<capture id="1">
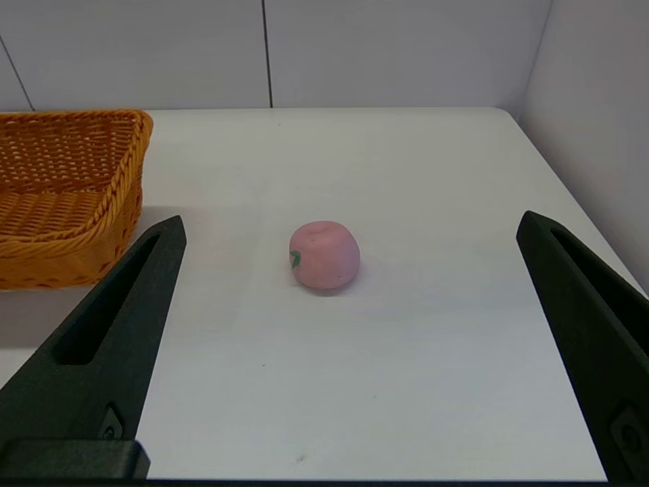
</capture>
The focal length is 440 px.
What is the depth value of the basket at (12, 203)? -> 18.7 inches
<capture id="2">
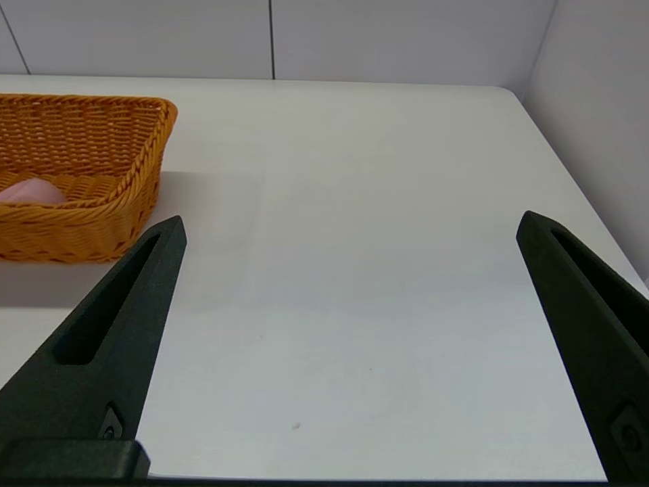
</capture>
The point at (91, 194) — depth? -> 17.8 inches
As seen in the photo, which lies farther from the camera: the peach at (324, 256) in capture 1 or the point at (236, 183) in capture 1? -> the point at (236, 183) in capture 1
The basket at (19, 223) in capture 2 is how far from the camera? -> 12.9 inches
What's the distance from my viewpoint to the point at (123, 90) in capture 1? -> 27.0 inches
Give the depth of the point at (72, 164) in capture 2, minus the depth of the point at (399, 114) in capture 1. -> -9.6 inches
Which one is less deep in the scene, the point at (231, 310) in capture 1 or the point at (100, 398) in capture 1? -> the point at (100, 398) in capture 1
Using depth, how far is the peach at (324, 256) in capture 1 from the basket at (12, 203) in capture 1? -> 14.5 inches
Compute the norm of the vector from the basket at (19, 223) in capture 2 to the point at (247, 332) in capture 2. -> 7.7 inches
